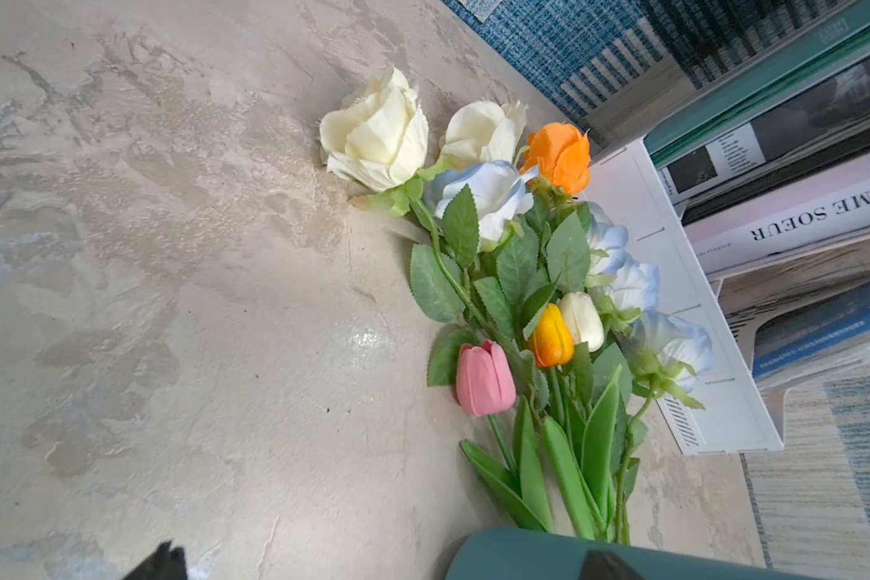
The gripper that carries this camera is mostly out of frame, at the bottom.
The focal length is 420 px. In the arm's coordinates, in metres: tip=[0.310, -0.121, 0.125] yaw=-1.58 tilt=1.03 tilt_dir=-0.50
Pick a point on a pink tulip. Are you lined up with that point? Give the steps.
Pink tulip: pixel (484, 374)
Where the gripper would land if lowered vertically: (230, 547)
Error right in the image ≈ 0.132 m
Error up in the image ≈ 0.086 m
Image right, in the arm's axes = (cos(yaw), sin(yaw)) = (cos(-1.58), sin(-1.58)) = (-0.009, -1.000)
Image up, in the arm's axes = (-sin(yaw), cos(yaw)) = (1.000, -0.009)
Move = error right × image right + error up × image up = 0.132 × (-0.009, -1.000) + 0.086 × (1.000, -0.009) = (0.085, -0.133) m
New position = tip + move = (0.310, -0.121) + (0.085, -0.133) = (0.395, -0.254) m
Length of the move = √(0.085² + (-0.133)²) = 0.158 m
Lined up (within 0.02 m)? 0.158 ≥ 0.02, so no
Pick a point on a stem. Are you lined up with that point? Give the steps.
Stem: pixel (496, 429)
Where the gripper would land if lowered vertically: (230, 547)
Error right in the image ≈ 0.156 m
Error up in the image ≈ 0.059 m
Image right, in the arm's axes = (cos(yaw), sin(yaw)) = (cos(-1.58), sin(-1.58)) = (-0.009, -1.000)
Image up, in the arm's axes = (-sin(yaw), cos(yaw)) = (1.000, -0.009)
Move = error right × image right + error up × image up = 0.156 × (-0.009, -1.000) + 0.059 × (1.000, -0.009) = (0.058, -0.157) m
New position = tip + move = (0.310, -0.121) + (0.058, -0.157) = (0.368, -0.278) m
Length of the move = √(0.058² + (-0.157)²) = 0.167 m
Lined up (within 0.02 m)? 0.167 ≥ 0.02, so no
